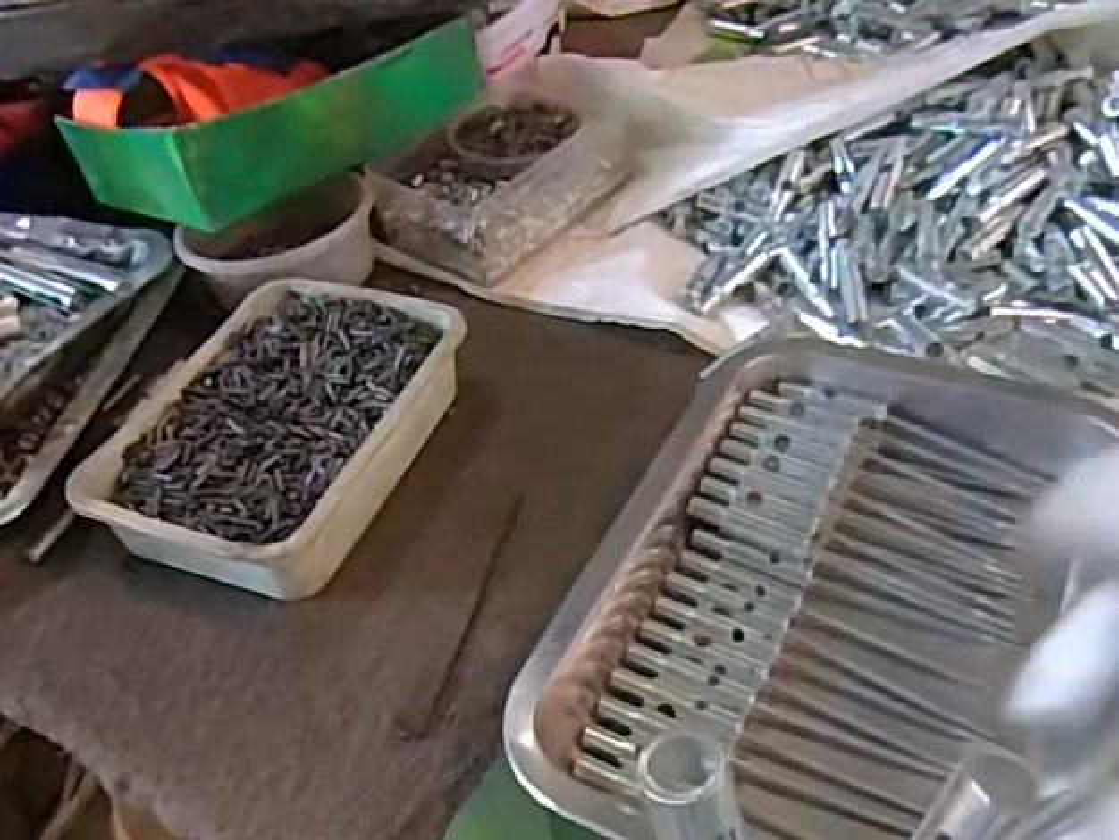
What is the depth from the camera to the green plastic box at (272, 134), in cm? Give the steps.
Opposite edges: (87, 185), (481, 86)
Physical span across the view ≈ 25.6 cm
Span in pixels = √((481 − 87)² + (185 − 86)²) = 406 px
Focal length ≈ 990 px
Depth = focal length × physical span / span in pixels = 990 × 25.6 / 406 = 62.4 cm
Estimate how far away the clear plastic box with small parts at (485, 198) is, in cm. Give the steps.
Opposite edges: (397, 252), (610, 121)
Physical span across the view ≈ 16.0 cm
Span in pixels = √((610 − 397)² + (252 − 121)²) = 250 px
Depth = focal length × physical span / span in pixels = 990 × 16.0 / 250 = 63.4 cm
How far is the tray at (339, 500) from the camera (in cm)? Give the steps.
Opposite edges: (370, 287), (169, 566)
Physical span across the view ≈ 16.8 cm
Span in pixels = √((370 − 169)² + (566 − 287)²) = 344 px
Depth = focal length × physical span / span in pixels = 990 × 16.8 / 344 = 48.3 cm
